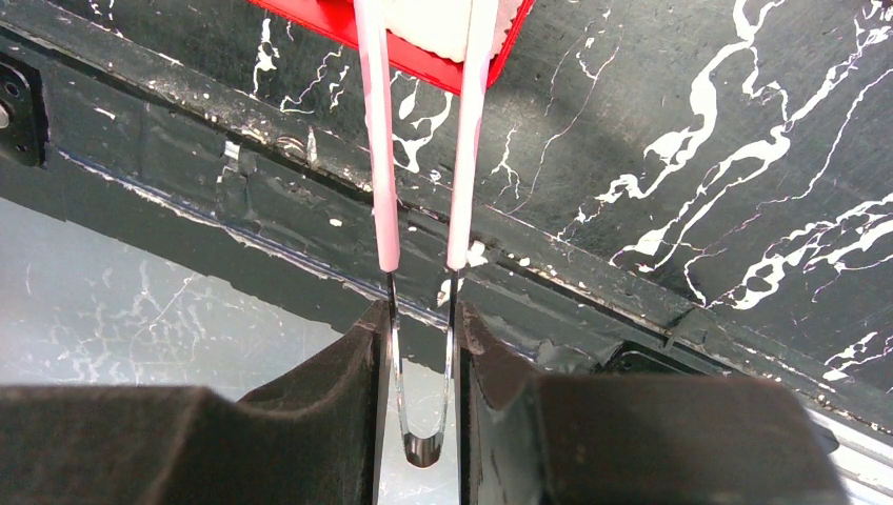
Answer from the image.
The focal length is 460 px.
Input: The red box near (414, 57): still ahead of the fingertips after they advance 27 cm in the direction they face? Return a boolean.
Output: false
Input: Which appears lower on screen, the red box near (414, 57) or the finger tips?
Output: the finger tips
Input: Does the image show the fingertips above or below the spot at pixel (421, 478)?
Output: above
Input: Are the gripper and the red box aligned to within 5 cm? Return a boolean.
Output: true
